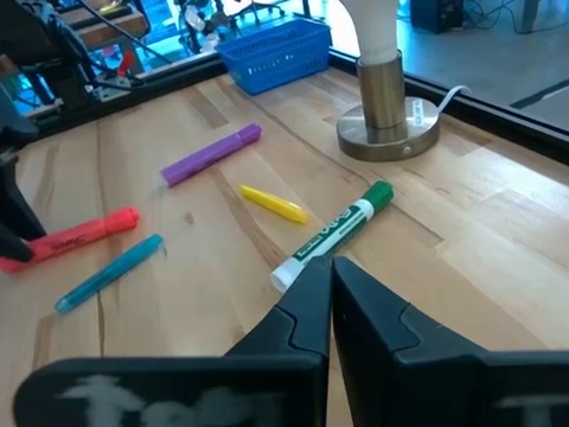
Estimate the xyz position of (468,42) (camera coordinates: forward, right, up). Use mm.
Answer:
(2882, 1417, 1315)

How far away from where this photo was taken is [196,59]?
689mm

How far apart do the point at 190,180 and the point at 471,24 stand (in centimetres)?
357.0

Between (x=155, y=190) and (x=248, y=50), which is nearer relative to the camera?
(x=155, y=190)

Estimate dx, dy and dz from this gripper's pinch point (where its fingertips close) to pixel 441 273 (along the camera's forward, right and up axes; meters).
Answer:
(0.132, 0.085, -0.020)

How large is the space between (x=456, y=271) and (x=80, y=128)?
22.78 inches

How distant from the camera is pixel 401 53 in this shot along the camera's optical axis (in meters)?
0.332

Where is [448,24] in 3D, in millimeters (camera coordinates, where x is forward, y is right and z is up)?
(3122, 1365, 1570)

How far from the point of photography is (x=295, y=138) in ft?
1.382

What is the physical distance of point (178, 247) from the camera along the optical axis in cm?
31.9

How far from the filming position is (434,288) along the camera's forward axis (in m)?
0.232

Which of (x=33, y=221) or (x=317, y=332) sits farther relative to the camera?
(x=33, y=221)

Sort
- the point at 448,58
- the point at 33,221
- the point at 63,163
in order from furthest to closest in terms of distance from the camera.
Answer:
1. the point at 448,58
2. the point at 63,163
3. the point at 33,221

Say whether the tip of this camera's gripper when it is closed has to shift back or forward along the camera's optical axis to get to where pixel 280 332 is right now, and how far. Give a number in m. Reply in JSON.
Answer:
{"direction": "back", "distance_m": 0.045}

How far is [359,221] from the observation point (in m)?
0.277

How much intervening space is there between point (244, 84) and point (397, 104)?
0.864 feet

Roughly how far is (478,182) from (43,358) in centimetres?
33.6

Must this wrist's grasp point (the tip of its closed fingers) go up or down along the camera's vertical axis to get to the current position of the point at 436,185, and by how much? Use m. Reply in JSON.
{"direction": "up", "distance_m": 0.040}

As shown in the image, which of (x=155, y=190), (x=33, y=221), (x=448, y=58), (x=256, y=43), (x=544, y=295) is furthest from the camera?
(x=448, y=58)

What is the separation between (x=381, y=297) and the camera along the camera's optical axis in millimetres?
79

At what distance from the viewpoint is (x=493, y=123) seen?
1.122 ft

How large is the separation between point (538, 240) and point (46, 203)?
46.6cm

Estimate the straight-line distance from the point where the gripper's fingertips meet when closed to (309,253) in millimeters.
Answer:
149

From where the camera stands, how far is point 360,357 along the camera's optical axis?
0.249 ft

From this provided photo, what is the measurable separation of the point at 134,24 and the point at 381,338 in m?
1.736

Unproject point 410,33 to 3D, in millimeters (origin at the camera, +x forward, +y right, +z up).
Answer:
(3323, 1112, 1578)

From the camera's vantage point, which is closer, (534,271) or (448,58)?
(534,271)
